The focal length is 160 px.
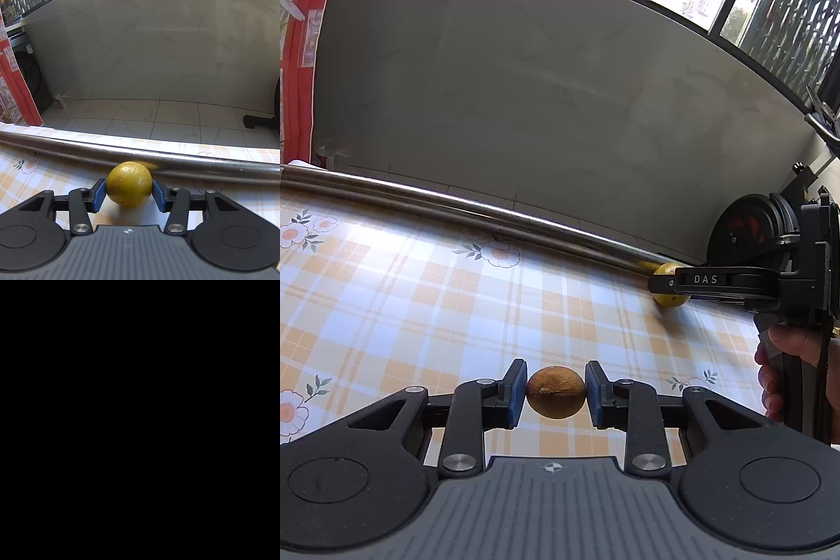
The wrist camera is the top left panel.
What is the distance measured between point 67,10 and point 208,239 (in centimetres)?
138.6

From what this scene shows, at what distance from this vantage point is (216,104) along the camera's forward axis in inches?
43.84

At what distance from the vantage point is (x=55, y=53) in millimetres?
1097

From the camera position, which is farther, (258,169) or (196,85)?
(196,85)

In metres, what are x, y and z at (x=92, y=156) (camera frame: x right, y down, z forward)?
(-0.061, 0.021, 0.199)

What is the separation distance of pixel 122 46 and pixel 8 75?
75.8 centimetres

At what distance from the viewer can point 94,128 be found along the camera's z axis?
107.4 cm

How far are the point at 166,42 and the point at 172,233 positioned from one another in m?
1.094

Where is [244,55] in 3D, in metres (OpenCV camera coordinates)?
(0.706, -0.558, 0.790)

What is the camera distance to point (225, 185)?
0.539ft

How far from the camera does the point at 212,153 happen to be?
0.210 metres

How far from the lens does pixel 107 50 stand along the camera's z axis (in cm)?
102.7

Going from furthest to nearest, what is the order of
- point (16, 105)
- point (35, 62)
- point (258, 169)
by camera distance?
point (35, 62) > point (16, 105) > point (258, 169)

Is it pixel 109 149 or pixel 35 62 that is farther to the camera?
pixel 35 62

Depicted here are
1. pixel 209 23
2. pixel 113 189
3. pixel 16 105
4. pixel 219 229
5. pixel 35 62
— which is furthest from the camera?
pixel 35 62

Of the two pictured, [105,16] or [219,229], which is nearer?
[219,229]

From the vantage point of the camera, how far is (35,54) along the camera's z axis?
111.8cm

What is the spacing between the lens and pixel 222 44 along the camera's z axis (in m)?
0.801

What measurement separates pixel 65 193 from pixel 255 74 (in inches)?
49.14

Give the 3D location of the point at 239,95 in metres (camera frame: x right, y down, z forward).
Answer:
(0.746, -0.330, 1.001)

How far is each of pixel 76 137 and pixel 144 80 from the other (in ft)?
3.309

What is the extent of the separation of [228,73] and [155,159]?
1.072 meters

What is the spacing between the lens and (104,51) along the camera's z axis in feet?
3.410
